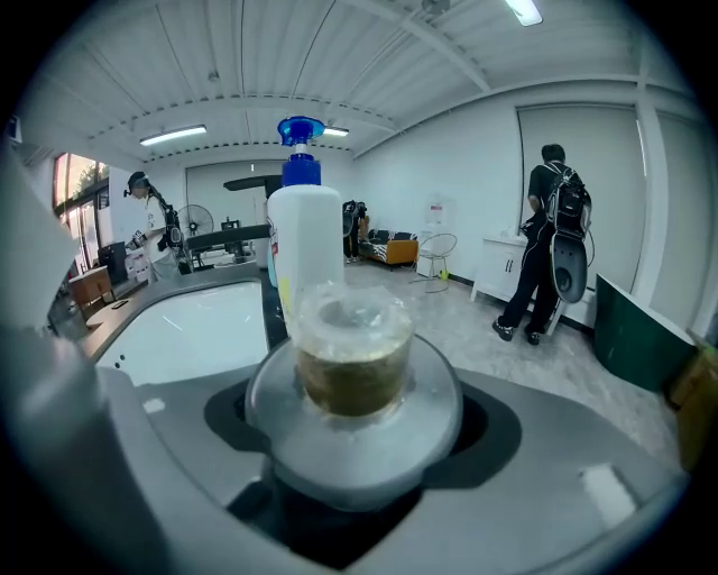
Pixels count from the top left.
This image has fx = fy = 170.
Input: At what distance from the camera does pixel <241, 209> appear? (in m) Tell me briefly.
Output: Looks like 3.60 m.
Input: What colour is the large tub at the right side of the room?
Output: Dark green
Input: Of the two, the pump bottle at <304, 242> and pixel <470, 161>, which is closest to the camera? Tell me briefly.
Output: The pump bottle at <304, 242>.
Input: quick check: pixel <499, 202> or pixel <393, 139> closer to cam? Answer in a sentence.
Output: Pixel <499, 202> sits closer.
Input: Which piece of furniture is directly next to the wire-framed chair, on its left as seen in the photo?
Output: A sofa is directly to the left of the wire-framed chair.
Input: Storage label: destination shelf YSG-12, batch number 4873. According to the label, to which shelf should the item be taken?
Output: The item should be taken to shelf YSG-12.
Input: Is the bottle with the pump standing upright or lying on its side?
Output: Standing upright
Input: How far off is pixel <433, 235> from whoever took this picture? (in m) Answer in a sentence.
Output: It's 2.51 m away.
